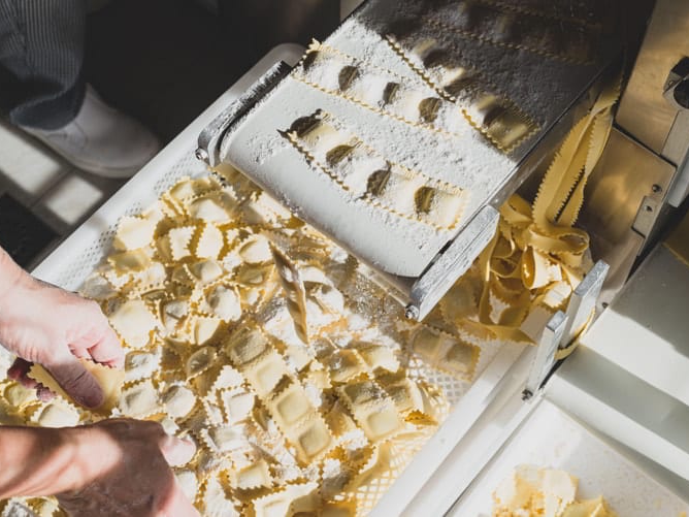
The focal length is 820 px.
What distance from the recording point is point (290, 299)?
1.32m

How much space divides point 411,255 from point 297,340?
0.52 m

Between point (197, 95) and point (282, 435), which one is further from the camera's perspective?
point (197, 95)

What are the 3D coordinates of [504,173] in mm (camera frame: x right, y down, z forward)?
(187, -98, 957)

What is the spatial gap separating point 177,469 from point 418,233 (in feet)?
2.07

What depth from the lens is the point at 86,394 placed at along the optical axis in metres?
1.23

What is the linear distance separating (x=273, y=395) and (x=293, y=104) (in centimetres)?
52

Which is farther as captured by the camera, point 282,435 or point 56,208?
point 56,208

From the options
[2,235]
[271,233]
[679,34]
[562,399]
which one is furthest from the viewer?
[2,235]

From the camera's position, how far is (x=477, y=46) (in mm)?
1048

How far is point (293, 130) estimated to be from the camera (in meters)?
0.99

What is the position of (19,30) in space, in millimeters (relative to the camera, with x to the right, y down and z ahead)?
(-671, -470, 1697)

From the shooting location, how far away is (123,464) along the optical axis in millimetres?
1078

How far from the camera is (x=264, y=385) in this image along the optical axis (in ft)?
4.40

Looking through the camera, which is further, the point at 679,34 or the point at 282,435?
the point at 282,435

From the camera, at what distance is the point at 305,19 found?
1.81 meters

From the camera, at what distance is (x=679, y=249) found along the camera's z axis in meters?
1.24

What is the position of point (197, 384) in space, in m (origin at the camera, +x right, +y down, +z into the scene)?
(-0.25, 0.21, 1.38)

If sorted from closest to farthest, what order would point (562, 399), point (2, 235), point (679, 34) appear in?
point (679, 34), point (562, 399), point (2, 235)

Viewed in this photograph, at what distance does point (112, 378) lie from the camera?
4.44 feet

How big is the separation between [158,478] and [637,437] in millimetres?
658

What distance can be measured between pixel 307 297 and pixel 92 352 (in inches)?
14.1

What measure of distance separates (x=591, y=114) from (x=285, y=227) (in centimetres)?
65
